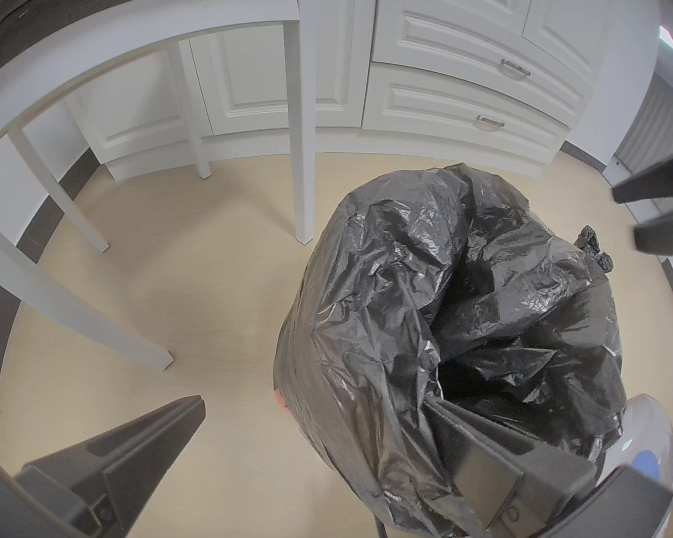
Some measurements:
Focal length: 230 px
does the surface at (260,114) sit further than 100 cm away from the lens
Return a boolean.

false

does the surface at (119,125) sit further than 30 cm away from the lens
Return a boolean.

true

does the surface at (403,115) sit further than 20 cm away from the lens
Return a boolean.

true

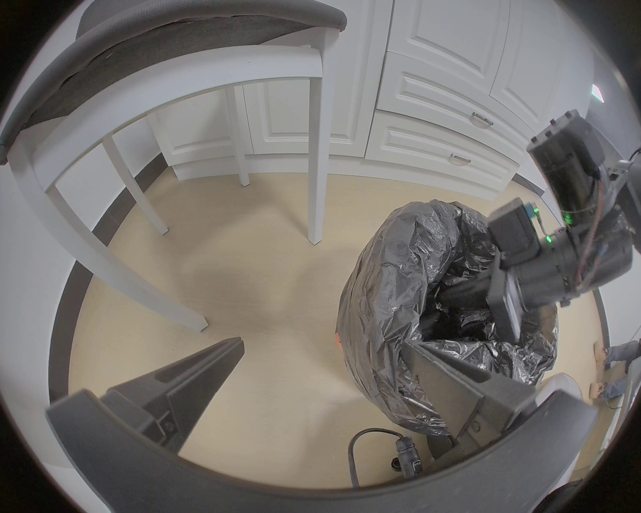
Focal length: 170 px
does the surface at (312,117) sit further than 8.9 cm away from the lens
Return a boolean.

true

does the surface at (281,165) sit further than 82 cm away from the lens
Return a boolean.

false

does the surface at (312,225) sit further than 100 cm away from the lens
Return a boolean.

false

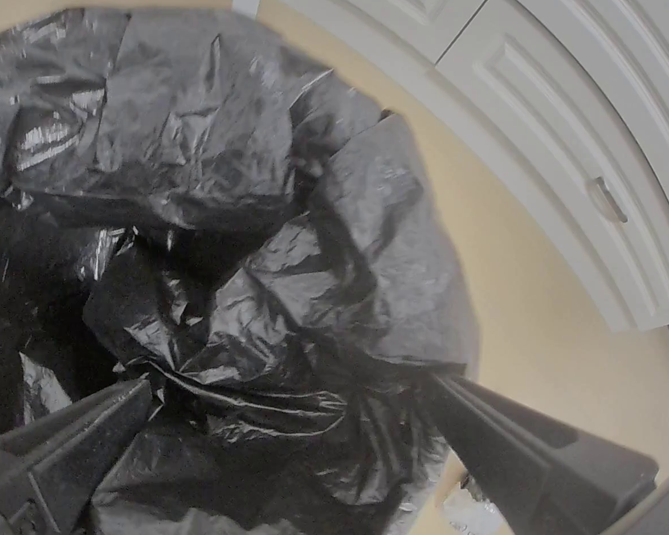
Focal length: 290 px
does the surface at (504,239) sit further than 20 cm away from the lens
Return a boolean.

true

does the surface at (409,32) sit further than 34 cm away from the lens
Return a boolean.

true

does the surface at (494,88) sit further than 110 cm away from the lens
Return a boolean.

false

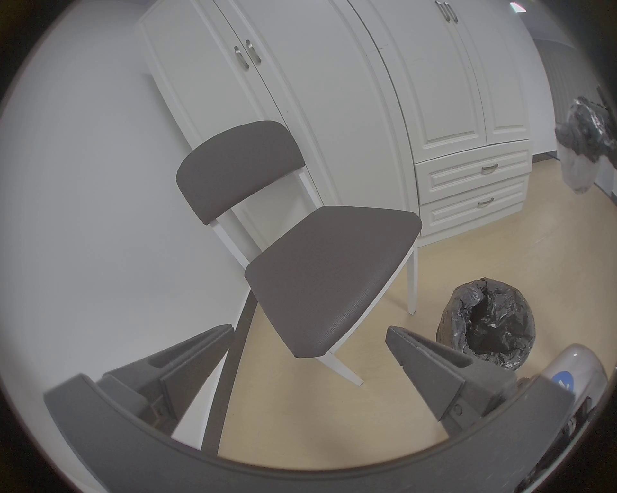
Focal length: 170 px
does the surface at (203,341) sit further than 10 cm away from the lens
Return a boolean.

false

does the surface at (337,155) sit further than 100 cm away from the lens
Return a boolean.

false

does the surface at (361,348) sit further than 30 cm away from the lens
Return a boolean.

true

